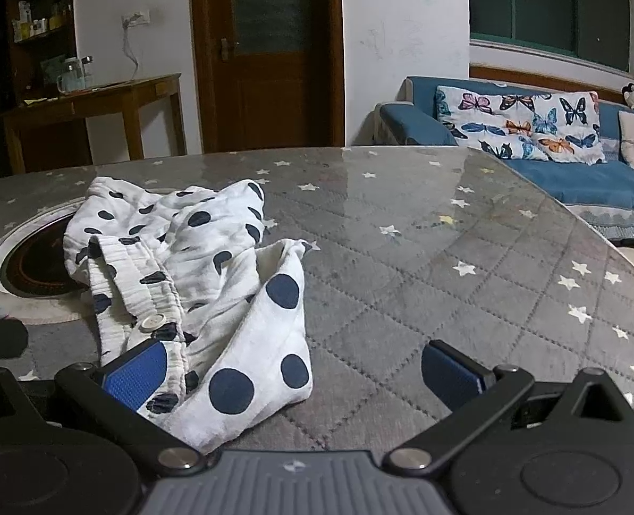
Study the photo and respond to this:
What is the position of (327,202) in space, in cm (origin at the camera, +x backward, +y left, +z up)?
(-46.3, -1.3, 6.4)

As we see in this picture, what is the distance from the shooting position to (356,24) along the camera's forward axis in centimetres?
194.9

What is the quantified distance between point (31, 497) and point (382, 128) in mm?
2022

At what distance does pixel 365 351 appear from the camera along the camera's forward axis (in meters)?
0.247

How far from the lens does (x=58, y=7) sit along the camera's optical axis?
1.855 meters

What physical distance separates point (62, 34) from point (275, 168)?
2.509 meters

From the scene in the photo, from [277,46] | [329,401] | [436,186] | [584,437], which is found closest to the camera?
[584,437]

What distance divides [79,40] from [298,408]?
2660 mm

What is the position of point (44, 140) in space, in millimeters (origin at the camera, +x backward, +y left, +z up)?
(-2168, 1866, 806)

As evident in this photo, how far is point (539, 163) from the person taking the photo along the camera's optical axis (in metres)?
1.763

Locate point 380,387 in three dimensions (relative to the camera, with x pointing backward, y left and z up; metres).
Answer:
(-0.219, -0.037, -0.075)

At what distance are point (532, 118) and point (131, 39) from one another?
2.411 metres

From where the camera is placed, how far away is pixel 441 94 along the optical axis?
1.960 m

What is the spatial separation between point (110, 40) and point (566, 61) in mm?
3236

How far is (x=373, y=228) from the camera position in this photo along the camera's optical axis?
40.2 centimetres

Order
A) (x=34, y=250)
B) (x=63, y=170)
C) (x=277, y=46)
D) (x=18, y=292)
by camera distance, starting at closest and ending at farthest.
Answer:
(x=18, y=292) → (x=34, y=250) → (x=63, y=170) → (x=277, y=46)

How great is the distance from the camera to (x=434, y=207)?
45.2 centimetres

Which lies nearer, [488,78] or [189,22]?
[189,22]

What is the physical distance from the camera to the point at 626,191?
154.4 centimetres

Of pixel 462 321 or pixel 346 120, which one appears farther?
pixel 346 120

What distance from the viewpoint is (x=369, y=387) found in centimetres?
21.9

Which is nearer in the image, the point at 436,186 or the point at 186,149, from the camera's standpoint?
the point at 436,186

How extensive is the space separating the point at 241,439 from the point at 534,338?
206mm
